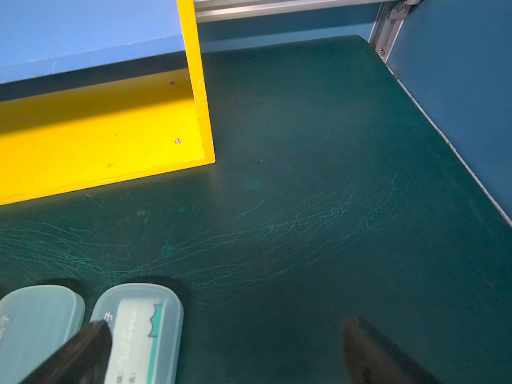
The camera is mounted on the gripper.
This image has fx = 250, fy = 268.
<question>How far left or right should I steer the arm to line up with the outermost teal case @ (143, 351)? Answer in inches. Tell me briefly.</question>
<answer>Roughly 2.5 in left for the outermost teal case @ (143, 351).</answer>
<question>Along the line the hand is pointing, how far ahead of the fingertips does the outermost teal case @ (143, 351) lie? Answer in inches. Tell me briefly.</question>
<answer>2.4 in along the approach axis.</answer>
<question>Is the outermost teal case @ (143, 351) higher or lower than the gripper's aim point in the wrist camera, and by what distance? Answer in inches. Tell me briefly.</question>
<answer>Target offset 4.0 in down.</answer>
